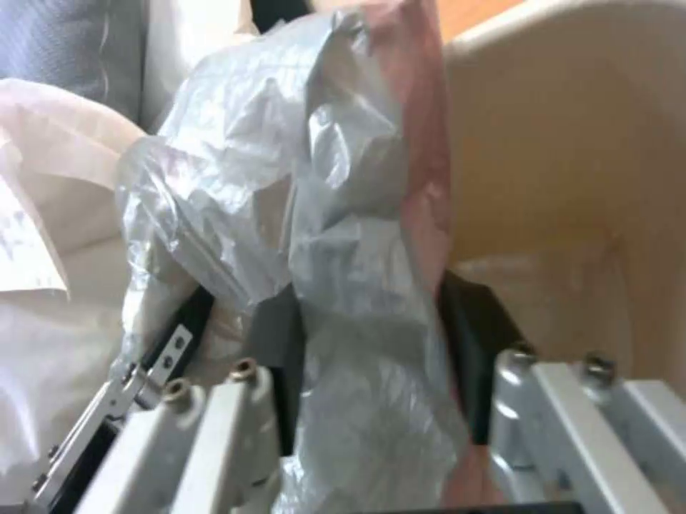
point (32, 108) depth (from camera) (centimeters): 28.5
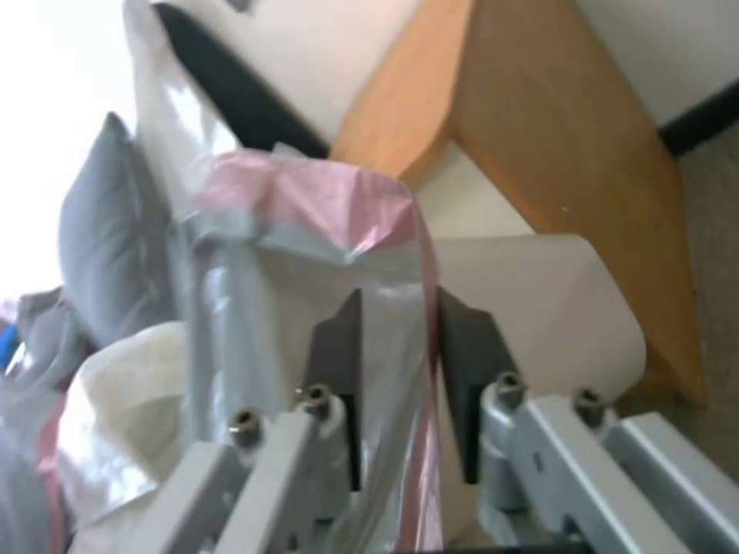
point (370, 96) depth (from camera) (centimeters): 62.0
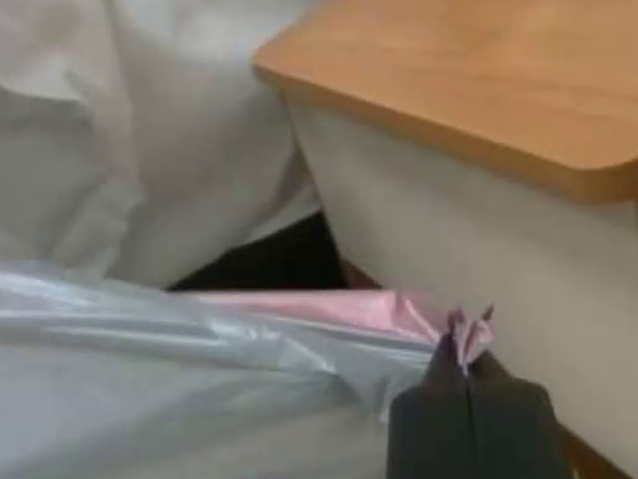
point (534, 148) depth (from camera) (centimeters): 23.2
